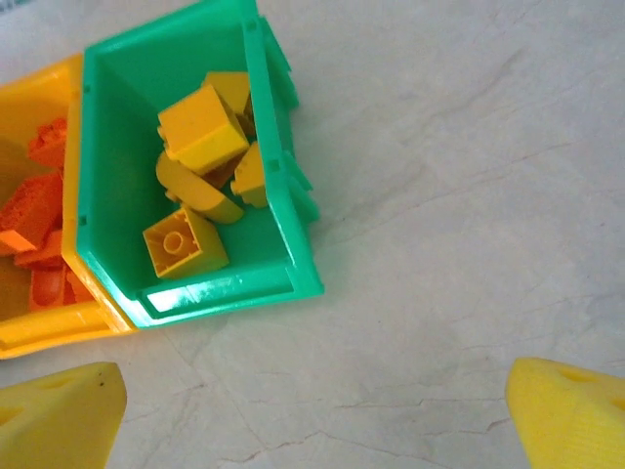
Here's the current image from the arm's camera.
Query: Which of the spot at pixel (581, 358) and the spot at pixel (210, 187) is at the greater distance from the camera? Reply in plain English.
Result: My answer is the spot at pixel (210, 187).
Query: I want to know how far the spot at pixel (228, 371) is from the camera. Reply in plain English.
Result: About 24.7 cm.
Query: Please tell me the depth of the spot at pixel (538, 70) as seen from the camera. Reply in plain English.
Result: Looks like 23.7 cm.
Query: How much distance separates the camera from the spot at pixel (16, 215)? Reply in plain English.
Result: The depth is 26.3 cm.
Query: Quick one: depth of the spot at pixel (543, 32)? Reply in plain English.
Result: About 24.2 cm.
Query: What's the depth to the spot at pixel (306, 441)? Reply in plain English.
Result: Approximately 22.2 cm.
